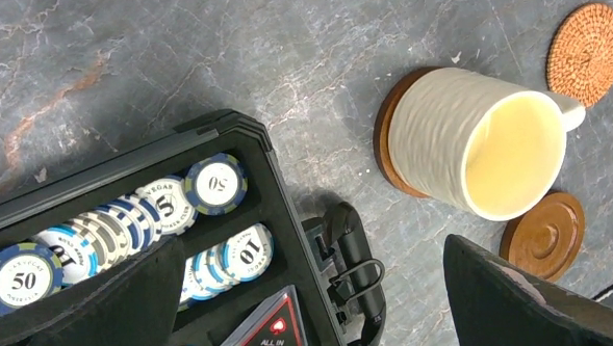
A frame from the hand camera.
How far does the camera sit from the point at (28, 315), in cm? Estimated at 8.5 centimetres.
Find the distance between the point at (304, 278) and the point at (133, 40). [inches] 7.4 inches or so.
